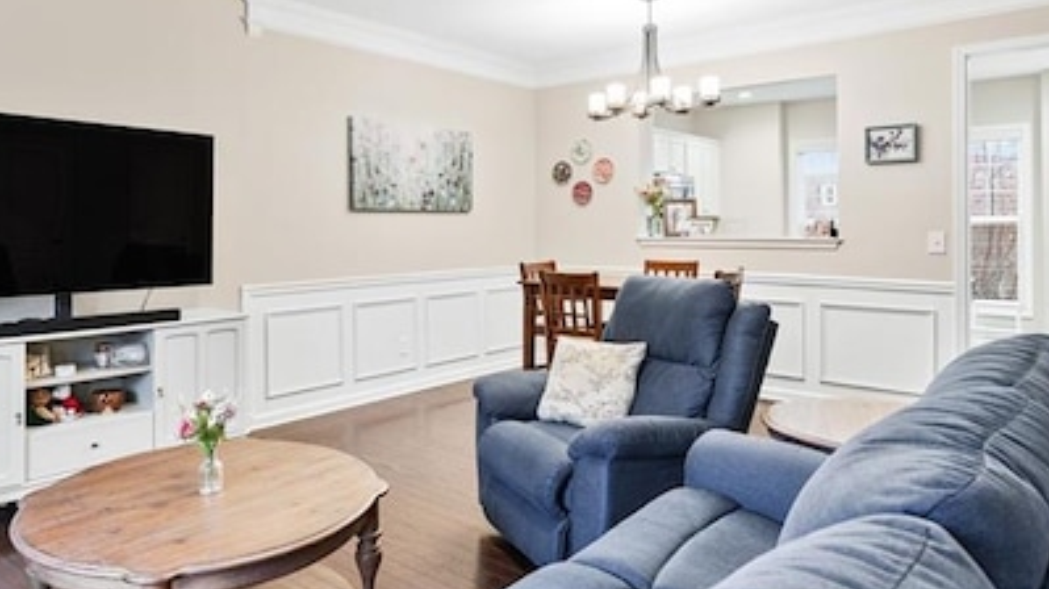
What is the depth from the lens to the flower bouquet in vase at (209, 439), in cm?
233.8
